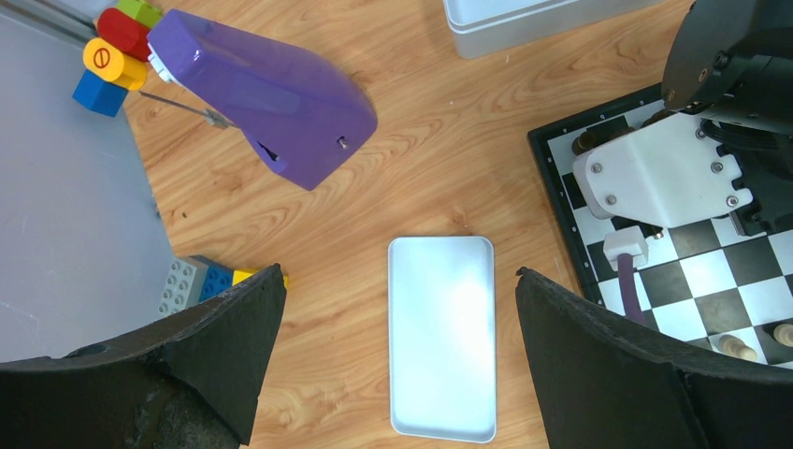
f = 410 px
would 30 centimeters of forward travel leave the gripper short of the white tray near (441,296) no
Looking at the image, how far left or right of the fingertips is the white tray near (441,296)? right: 4 centimeters
